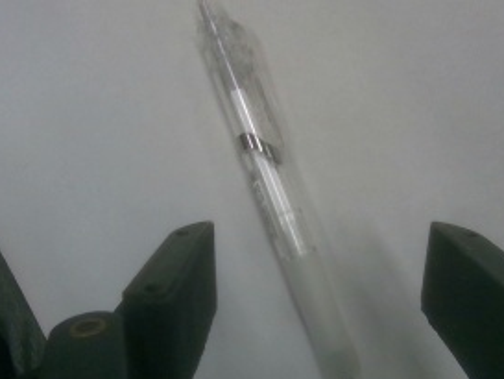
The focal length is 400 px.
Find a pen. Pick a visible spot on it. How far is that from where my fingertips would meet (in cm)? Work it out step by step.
Where the fingertips would meet: pixel (315, 245), depth ≈ 11.2 cm
Pen: pixel (233, 67), depth ≈ 14.3 cm
Ahead = object depth - fingertip depth = 14.3 - 11.2 = 3.1 cm
Right of the fingertips ≈ -2.7 cm
Down from the fingertips ≈ -6.1 cm
Straight-line distance = sqrt(ahead^2 + right^2 + down^2) = sqrt(3.1^2 + (-2.7)^2 + (-6.1)^2) = 7.4 cm
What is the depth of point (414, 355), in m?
0.126
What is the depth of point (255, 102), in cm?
14.0
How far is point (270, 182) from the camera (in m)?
0.130
